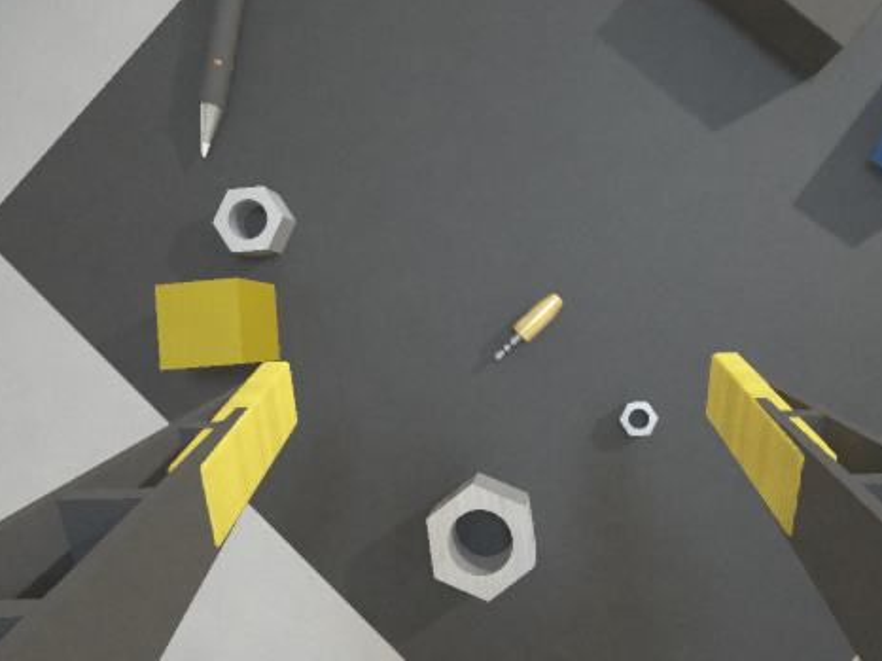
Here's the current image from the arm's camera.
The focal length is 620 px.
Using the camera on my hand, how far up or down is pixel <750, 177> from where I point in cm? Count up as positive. 3.4
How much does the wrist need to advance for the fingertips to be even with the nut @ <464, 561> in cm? 6.9
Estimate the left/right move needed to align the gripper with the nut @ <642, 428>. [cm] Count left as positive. -5.6
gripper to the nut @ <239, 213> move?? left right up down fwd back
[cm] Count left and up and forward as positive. [10.8, 1.9, 13.1]
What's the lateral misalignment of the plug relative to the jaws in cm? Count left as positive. -1.3
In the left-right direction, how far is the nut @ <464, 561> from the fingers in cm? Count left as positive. 1.4
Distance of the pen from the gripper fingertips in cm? 20.7
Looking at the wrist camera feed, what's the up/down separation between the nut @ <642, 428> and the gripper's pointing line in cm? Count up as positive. -5.9
